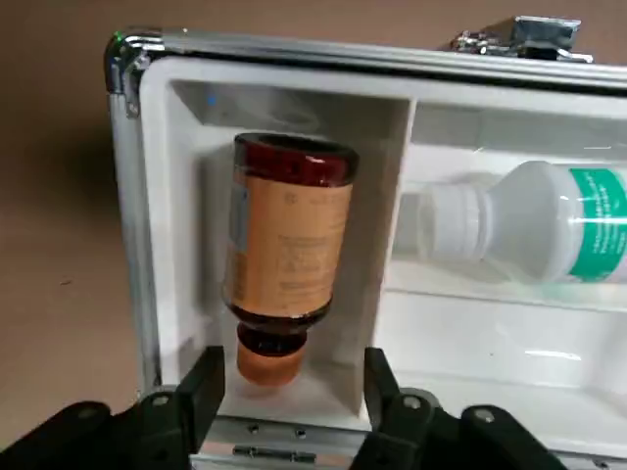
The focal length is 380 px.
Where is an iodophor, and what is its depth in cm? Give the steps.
Position in the image: (282, 257)
Edge pixels: (229, 257), (337, 264)
Size in pixels = sqrt((337 - 229)^2 + (264 - 257)^2) = 108 px
True size ≈ 3.9 cm
Distance = focal length * true size / size in pixels = 380 * 3.9 / 108 = 13.7 cm
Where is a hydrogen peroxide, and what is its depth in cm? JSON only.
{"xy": [519, 238], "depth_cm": 12.6}
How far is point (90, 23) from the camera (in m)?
0.216
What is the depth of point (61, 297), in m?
0.282
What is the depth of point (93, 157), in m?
0.243
